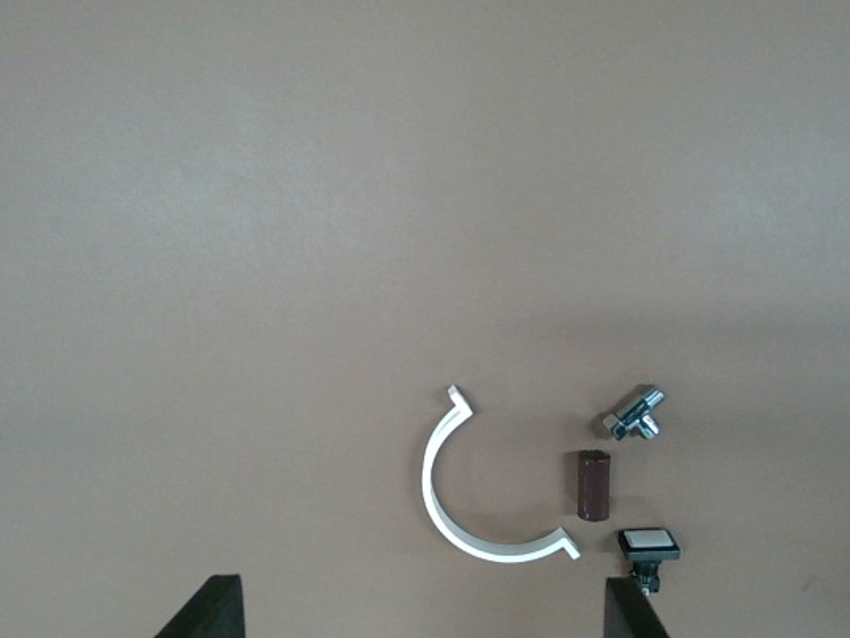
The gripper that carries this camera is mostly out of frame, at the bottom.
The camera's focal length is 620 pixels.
Would the hand remain short of the white curved clip at pixel 557,540 following a 30 in forward move along its axis? Return a boolean.
Answer: false
What side-to-side motion aligns the claw with the white curved clip at pixel 557,540?
Answer: 3.9 in right
Work out how far left or right the brown cylinder at pixel 592,461 is from the claw.
Answer: 5.0 in right
How far is the brown cylinder at pixel 592,461 beyond where the jaws currently end, along the gripper axis?
Answer: approx. 15.3 in
